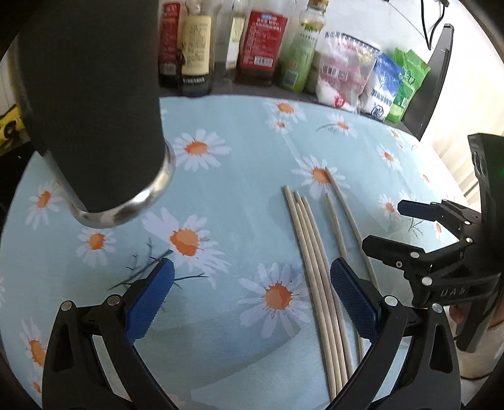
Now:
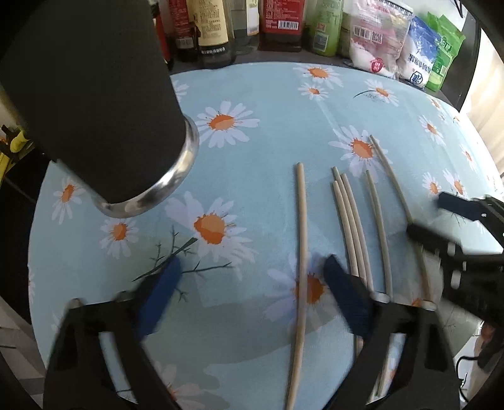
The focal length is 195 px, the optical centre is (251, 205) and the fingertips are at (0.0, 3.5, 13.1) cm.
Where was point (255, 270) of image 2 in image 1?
[228, 279]
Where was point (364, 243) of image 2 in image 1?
[325, 255]
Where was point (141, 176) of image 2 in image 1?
[123, 188]
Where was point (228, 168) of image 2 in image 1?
[202, 189]
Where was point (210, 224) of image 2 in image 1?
[185, 238]
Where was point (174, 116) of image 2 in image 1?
[158, 130]
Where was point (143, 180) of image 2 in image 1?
[124, 191]
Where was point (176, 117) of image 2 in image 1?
[159, 132]
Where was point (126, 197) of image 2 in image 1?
[106, 207]
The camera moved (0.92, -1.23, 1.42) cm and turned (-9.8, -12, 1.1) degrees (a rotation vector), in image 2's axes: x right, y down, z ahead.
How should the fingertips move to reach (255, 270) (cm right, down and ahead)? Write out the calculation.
Match in image 1: (228, 279)
Lens distortion: small
With the camera's turn undone = (228, 279) rotated by (9.8, 12, -1.1) degrees = (270, 243)
Parallax in y = 243 - 270 = -27 px
Pixels from centre = 243 - 205 = 38 px
Depth = (focal length * move down - pixels from centre * move ahead) / parallax = (195 * (-1.23) - 38 * 1.42) / (-27) = (-239.85 - 53.96) / (-27) = -293.81 / (-27) = 10.9 cm
Right of the camera: about 0.2 cm
Down from the camera: about 3.8 cm
Offset = (right, down, depth) - fingertips = (0.2, 3.8, 10.9) - (0.0, 3.5, 13.1) = (0.2, 0.3, -2.2) cm
Is that point where the fingertips would close? yes
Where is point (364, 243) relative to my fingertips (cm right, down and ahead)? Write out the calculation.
Match in image 1: (325, 255)
Lens distortion: large, but it mostly cancels out here
With the camera's turn undone = (325, 255) rotated by (9.8, 12, -1.1) degrees = (374, 222)
Parallax in y = 222 - 243 = -21 px
Pixels from centre = 222 - 205 = 17 px
Depth = (focal length * move down - pixels from centre * move ahead) / parallax = (195 * (-1.23) - 17 * 1.42) / (-21) = (-239.85 - 24.14) / (-21) = -263.99 / (-21) = 12.6 cm
Right of the camera: about 8.5 cm
Down from the camera: about 2.8 cm
Offset = (right, down, depth) - fingertips = (8.5, 2.8, 12.6) - (0.0, 3.5, 13.1) = (8.5, -0.7, -0.5) cm
Is that point where the fingertips would close? no
